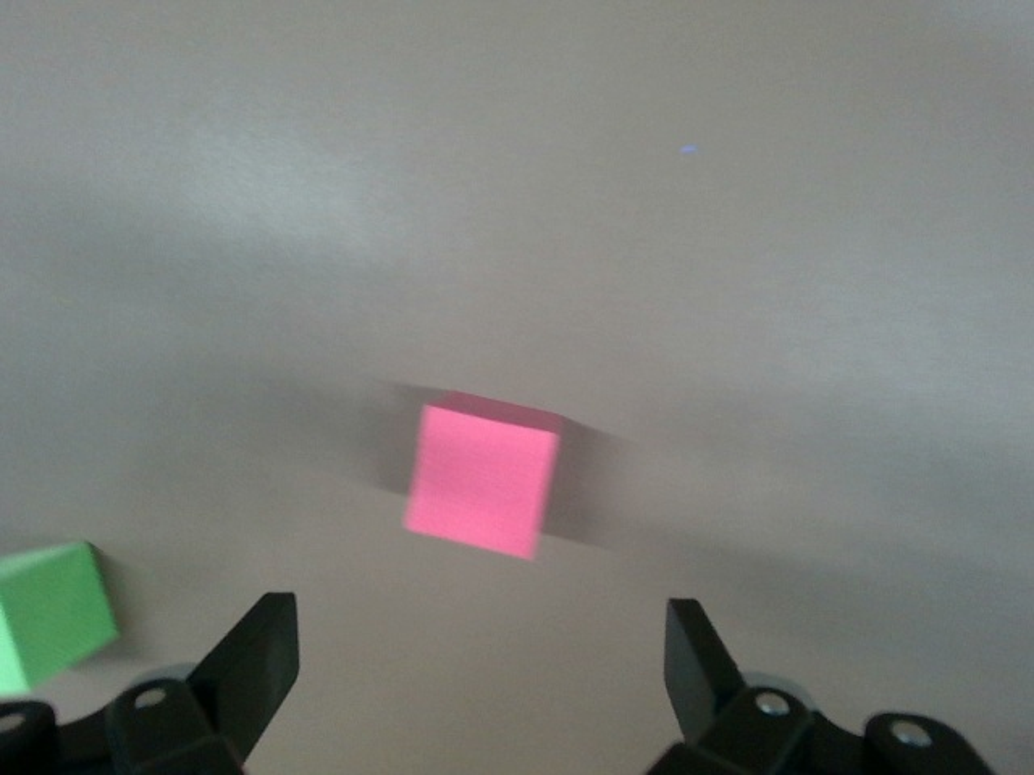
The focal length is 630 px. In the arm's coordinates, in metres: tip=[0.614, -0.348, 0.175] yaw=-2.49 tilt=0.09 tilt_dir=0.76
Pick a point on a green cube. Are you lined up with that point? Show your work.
Green cube: at (55, 612)
Spot straight below the gripper: (523, 505)
Offset right in the picture ≈ -0.266 m
Offset up in the picture ≈ -0.073 m
Picture right, in the arm's axes = (cos(yaw), sin(yaw)) = (cos(-2.49), sin(-2.49)) = (-0.795, -0.606)
Picture up, in the arm's axes = (-sin(yaw), cos(yaw)) = (0.606, -0.795)
Move = offset right · picture right + offset up · picture up = -0.266 · (-0.795, -0.606) + (-0.073) · (0.606, -0.795) = (0.167, 0.219) m
Goal = tip + move = (0.614, -0.348) + (0.167, 0.219) = (0.781, -0.129) m
Length of the move = √(0.167² + 0.219²) = 0.275 m
Lined up (within 0.02 m)? 0.275 ≥ 0.02, so no
